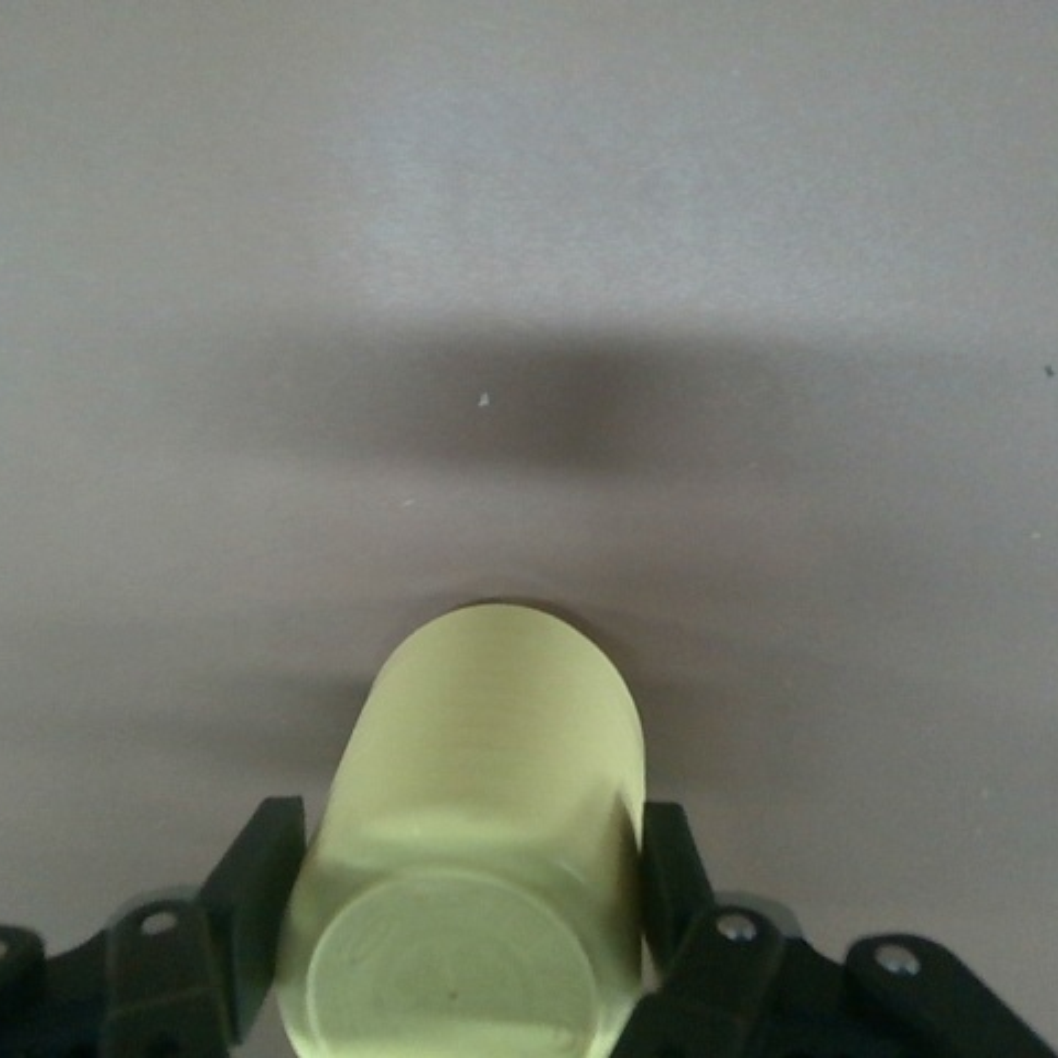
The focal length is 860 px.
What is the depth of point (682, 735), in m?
0.214
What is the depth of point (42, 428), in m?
0.210
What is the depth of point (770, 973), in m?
0.105
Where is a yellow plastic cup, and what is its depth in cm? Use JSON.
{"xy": [463, 915], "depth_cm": 11.7}
